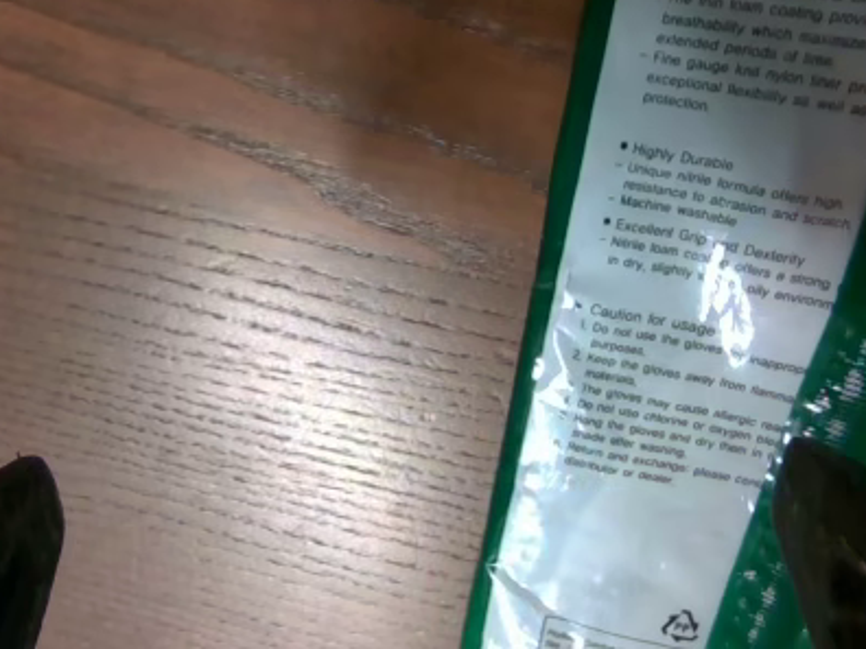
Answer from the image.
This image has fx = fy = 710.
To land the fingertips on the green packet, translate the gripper 7.7 cm to the right, 2.9 cm up and 5.0 cm forward.
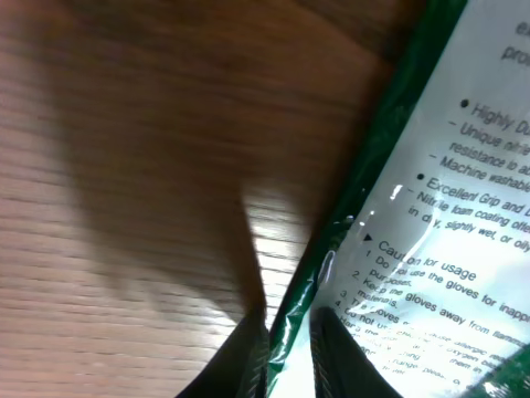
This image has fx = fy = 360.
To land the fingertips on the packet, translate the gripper 4.5 cm to the right, 3.6 cm up and 0.1 cm back.
